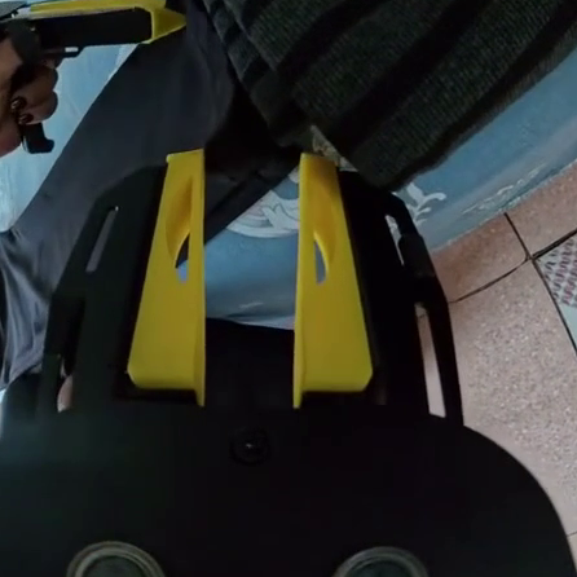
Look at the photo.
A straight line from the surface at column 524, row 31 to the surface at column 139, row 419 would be 7 in long.
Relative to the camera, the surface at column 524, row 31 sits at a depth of 4 in.
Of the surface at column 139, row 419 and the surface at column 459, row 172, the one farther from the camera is the surface at column 459, row 172.
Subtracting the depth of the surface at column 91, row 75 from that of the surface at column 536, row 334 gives 19 in.
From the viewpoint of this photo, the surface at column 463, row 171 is 10 in away.
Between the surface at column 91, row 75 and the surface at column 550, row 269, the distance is 47 in.
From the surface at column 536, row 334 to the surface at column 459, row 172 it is 36 in.
